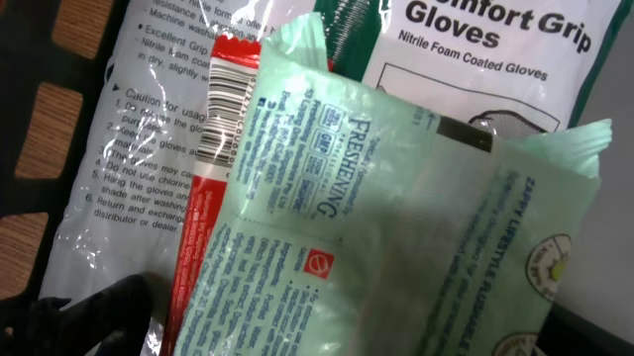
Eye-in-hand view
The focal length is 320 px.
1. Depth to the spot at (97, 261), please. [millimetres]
92 mm.
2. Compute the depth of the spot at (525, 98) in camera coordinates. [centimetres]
8.4 cm.
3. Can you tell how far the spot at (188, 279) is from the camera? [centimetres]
8.6 cm.
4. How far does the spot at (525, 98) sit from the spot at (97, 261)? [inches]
5.0 in.
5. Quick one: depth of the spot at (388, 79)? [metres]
0.087 m.
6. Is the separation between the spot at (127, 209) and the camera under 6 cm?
No.
